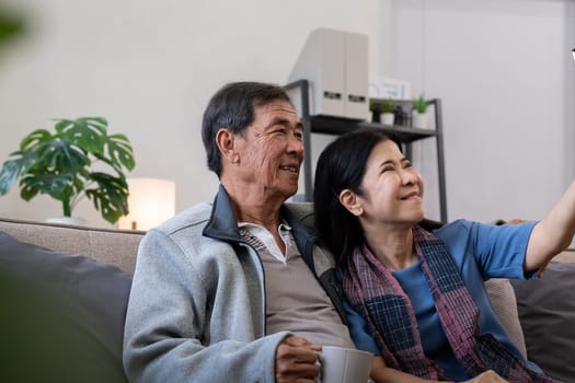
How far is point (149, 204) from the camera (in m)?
3.555
